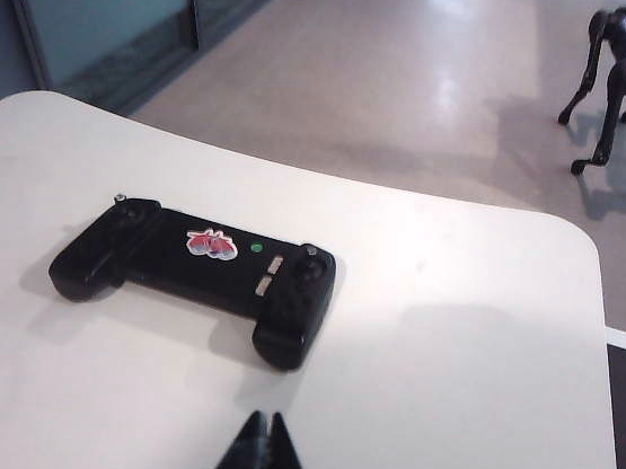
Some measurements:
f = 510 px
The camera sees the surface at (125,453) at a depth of 34.2 cm.
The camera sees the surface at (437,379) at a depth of 39.6 cm.
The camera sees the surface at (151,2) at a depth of 193.8 cm.
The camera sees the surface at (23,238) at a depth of 48.3 cm.
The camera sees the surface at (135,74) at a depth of 197.0 cm.
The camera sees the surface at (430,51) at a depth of 257.8 cm.
